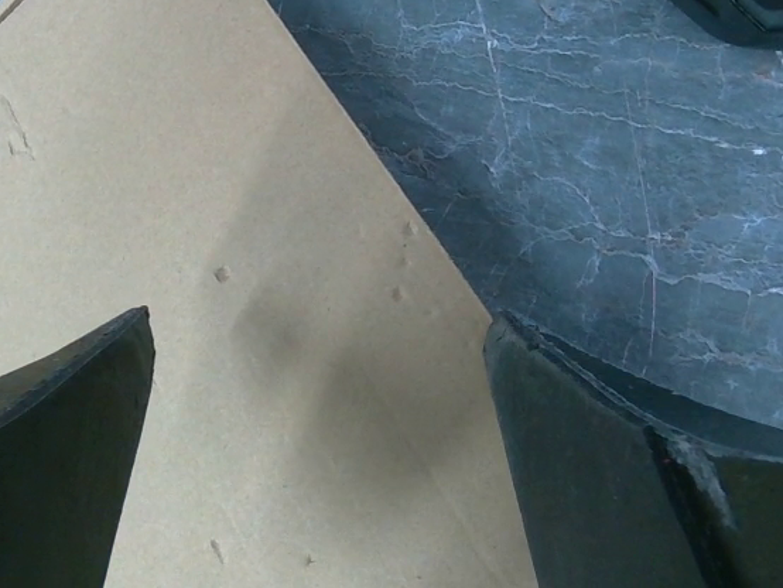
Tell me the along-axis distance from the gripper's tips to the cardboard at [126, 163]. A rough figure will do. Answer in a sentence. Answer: In the gripper's forward direction, the gap from the tips to the cardboard at [126, 163] measures 59 mm.
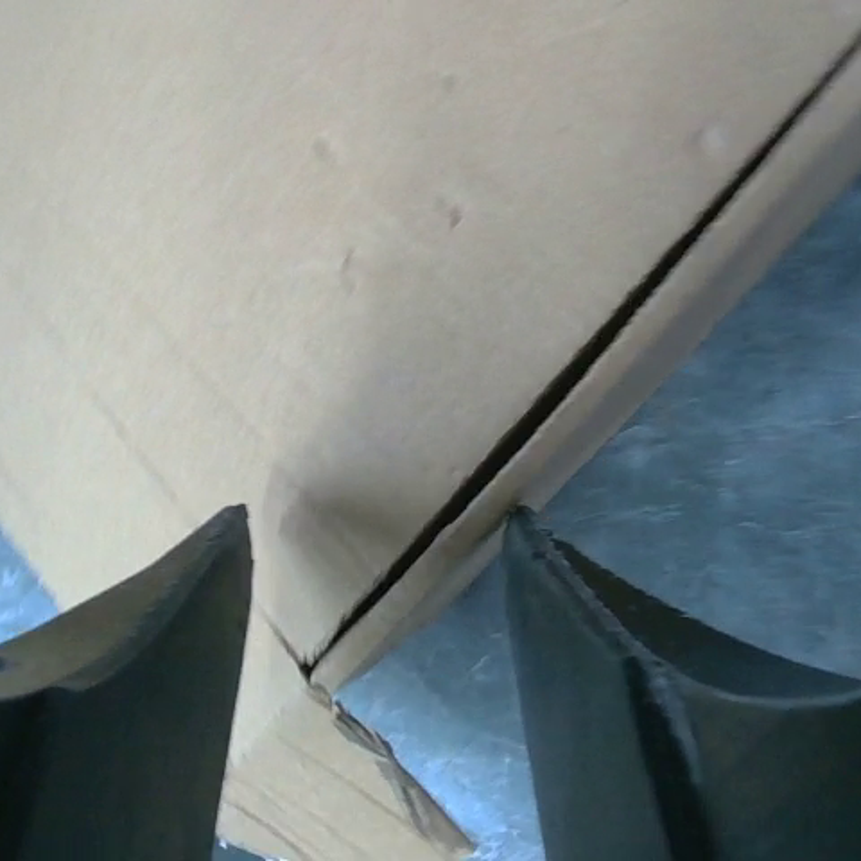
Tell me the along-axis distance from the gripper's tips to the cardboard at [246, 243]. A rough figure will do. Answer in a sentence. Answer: In the gripper's forward direction, the gap from the tips to the cardboard at [246, 243] measures 49 mm.
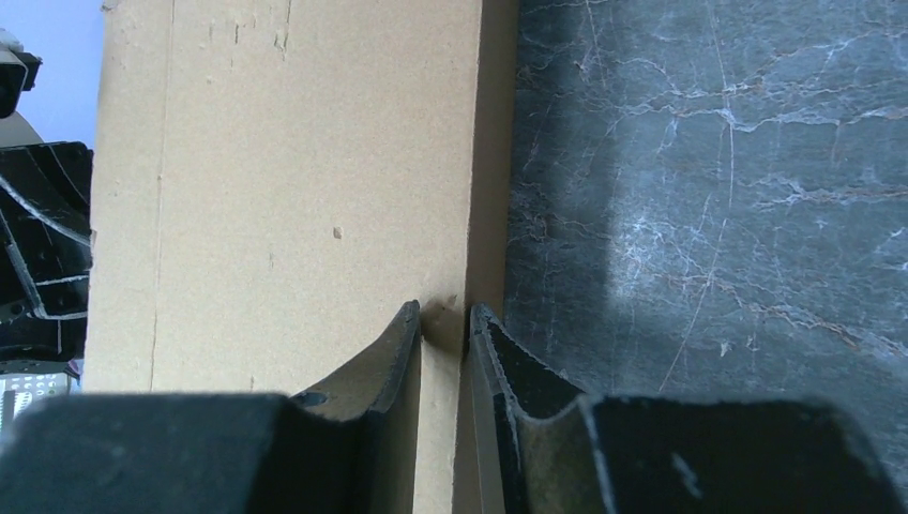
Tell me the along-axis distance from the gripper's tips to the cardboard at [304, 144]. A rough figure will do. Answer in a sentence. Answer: In the gripper's forward direction, the gap from the tips to the cardboard at [304, 144] measures 63 mm.
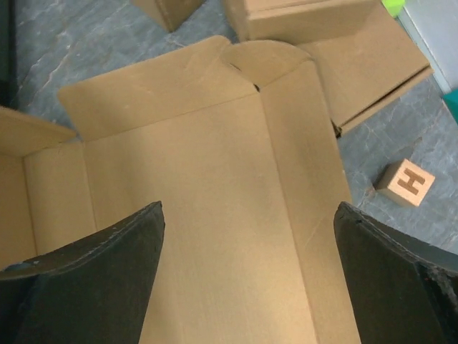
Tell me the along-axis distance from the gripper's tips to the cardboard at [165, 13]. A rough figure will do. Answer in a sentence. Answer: In the gripper's forward direction, the gap from the tips to the cardboard at [165, 13] measures 210 mm.
